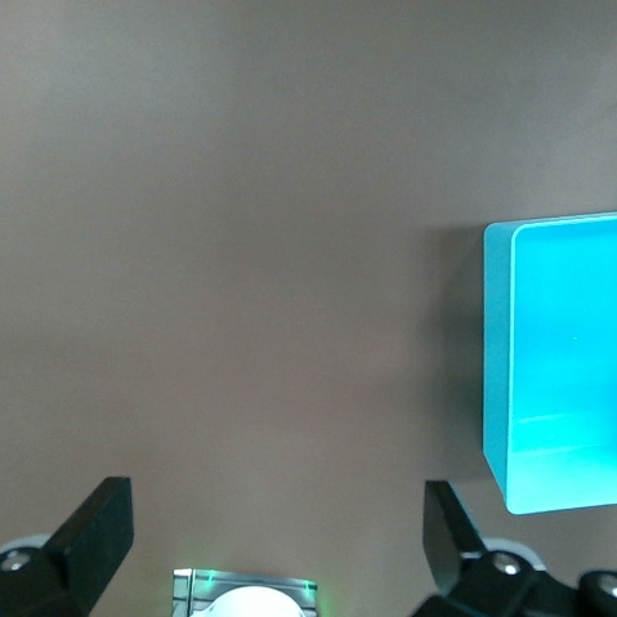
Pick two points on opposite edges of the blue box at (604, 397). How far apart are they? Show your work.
True size ~ 32.0 cm
Endpoints: (604, 214), (604, 504)
Apparent size = 504 - 214 = 290 px
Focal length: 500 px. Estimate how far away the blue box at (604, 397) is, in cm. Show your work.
Depth = focal length * true size / apparent size = 500 * 32.0 / 290 = 55.2 cm
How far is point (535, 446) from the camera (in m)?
0.632
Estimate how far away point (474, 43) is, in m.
0.516
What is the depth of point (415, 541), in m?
0.670
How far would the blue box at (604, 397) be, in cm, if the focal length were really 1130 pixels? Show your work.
Depth = focal length * true size / apparent size = 1130 * 32.0 / 290 = 124.7 cm
